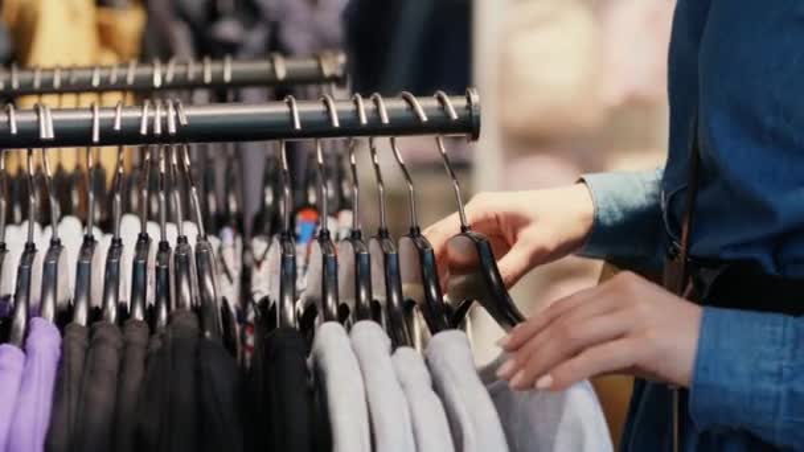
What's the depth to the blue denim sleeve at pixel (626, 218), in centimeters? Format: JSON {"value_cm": 156.8}
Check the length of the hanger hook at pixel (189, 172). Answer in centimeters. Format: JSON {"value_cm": 12.2}
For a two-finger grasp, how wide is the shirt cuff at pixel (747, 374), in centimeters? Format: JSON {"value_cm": 9.8}
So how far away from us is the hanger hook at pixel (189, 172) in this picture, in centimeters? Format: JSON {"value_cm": 147.8}
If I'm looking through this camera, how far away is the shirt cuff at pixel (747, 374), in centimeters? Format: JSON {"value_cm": 123.2}
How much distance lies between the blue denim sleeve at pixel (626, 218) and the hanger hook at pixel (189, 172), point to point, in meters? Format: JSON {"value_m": 0.406}
